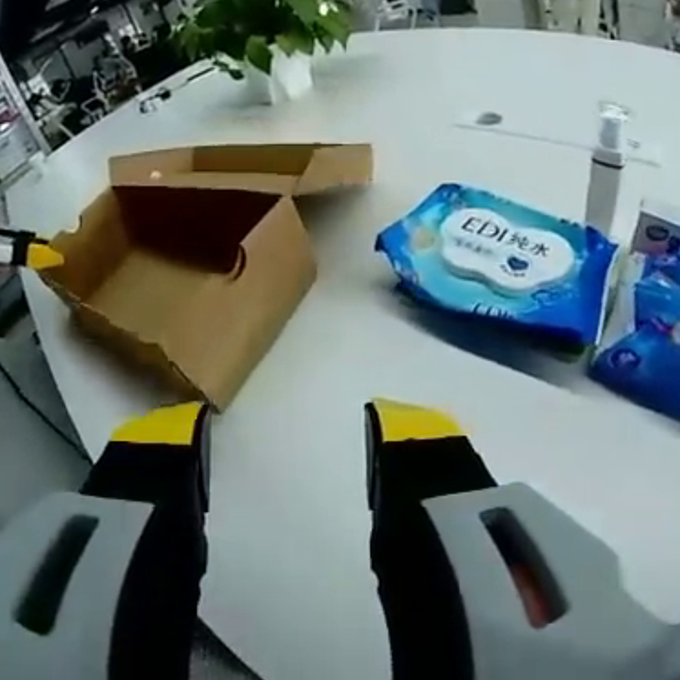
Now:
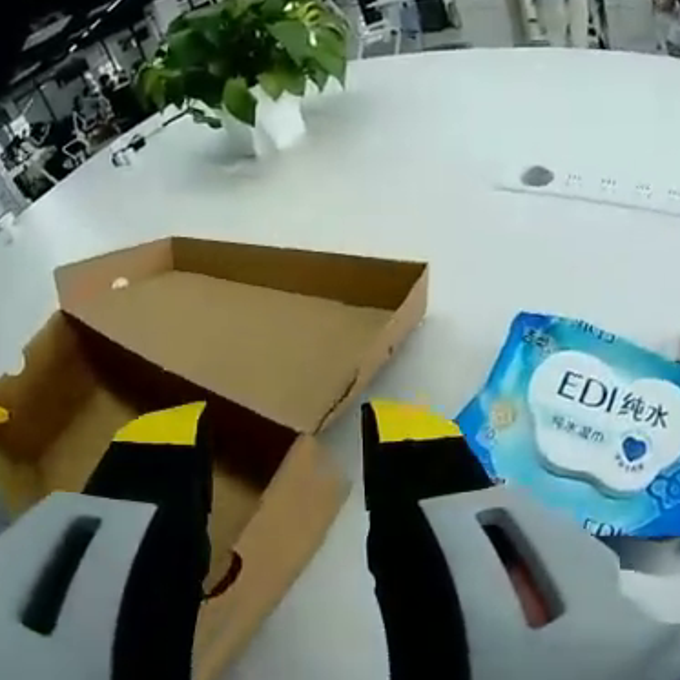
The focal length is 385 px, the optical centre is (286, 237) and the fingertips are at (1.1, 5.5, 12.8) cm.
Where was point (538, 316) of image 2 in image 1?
[454, 185]
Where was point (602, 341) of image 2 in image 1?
[501, 203]
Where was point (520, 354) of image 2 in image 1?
[439, 208]
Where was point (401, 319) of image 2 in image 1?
[350, 169]
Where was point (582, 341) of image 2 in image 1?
[486, 203]
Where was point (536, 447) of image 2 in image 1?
[442, 256]
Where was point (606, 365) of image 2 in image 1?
[503, 218]
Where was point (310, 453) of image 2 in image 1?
[291, 209]
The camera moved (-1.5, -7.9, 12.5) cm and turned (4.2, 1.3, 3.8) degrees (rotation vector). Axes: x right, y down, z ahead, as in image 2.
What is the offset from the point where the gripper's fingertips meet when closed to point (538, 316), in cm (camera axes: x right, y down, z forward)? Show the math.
In image 1: (454, 185)
Lens distortion: too large to triangulate
Estimated depth ~ 19.4 cm
Right of the camera ~ 15.3 cm
Down from the camera ~ 4.8 cm
Offset = (right, down, depth) - fingertips = (15.3, 4.8, 19.4) - (1.1, 5.5, 12.8) = (14.2, -0.7, 6.6) cm
Between the fingers? no
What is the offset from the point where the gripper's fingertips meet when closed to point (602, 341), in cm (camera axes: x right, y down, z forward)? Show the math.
In image 1: (501, 203)
Lens distortion: too large to triangulate
Estimated depth ~ 16.3 cm
Right of the camera ~ 18.6 cm
Down from the camera ~ 6.1 cm
Offset = (right, down, depth) - fingertips = (18.6, 6.1, 16.3) - (1.1, 5.5, 12.8) = (17.5, 0.6, 3.5) cm
Between the fingers? no
